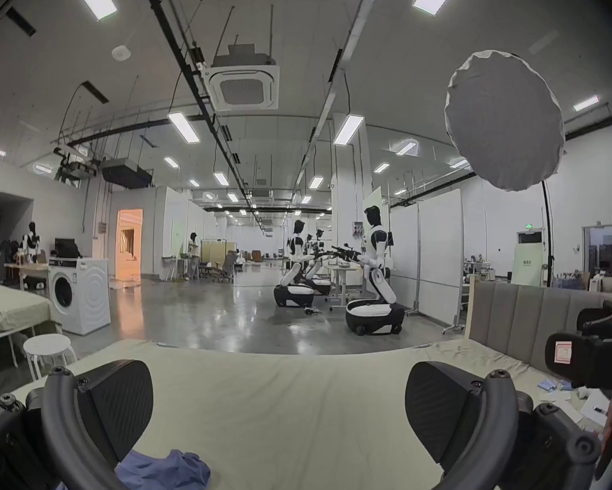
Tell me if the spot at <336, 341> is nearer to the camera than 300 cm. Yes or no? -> Yes.
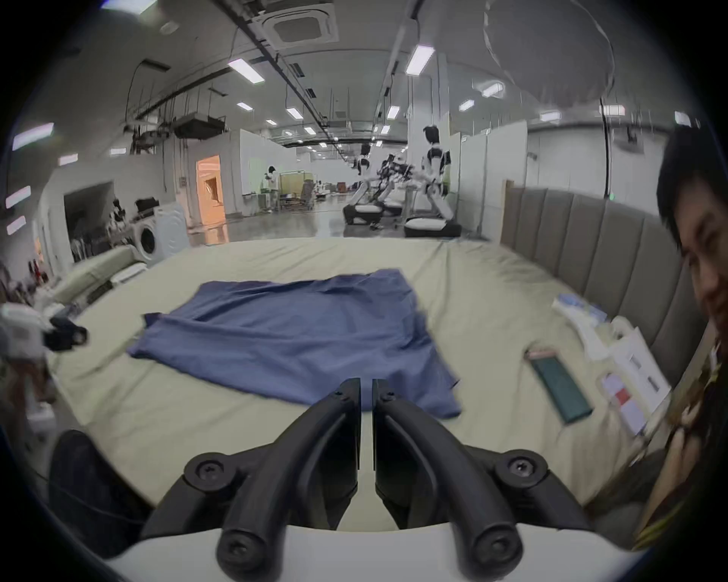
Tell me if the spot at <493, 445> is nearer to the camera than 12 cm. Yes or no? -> No.
